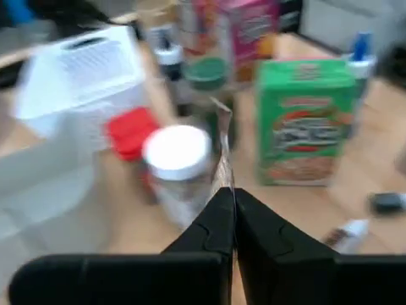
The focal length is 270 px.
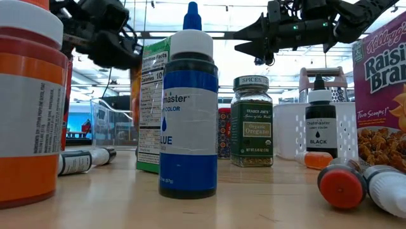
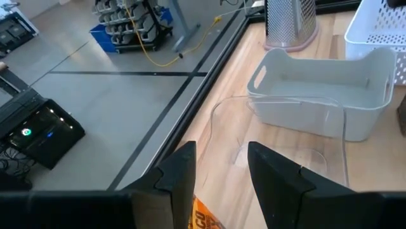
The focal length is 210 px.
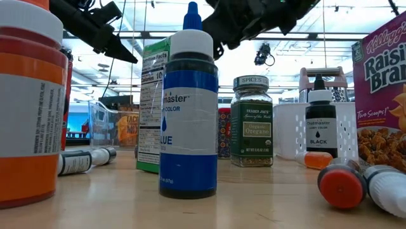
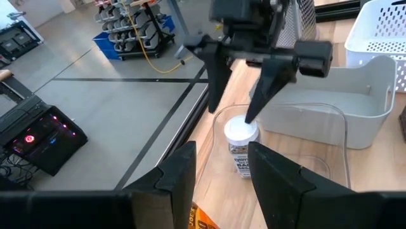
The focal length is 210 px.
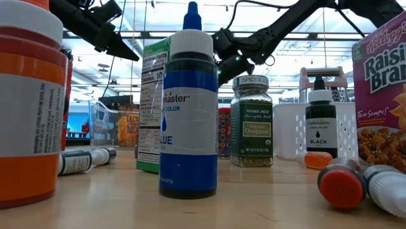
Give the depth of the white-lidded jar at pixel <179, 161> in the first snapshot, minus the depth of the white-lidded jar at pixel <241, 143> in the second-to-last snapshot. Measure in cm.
-7.7
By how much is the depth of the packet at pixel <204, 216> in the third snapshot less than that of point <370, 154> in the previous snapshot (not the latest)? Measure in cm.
8.7
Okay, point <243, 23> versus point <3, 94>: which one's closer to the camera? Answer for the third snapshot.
point <243, 23>
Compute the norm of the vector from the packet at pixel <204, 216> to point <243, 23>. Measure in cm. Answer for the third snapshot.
64.7
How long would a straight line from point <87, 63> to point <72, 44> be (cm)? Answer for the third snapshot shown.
130.3
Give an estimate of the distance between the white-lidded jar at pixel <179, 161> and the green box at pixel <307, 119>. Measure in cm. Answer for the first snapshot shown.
11.3
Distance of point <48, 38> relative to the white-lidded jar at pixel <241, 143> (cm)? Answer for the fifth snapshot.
703.0
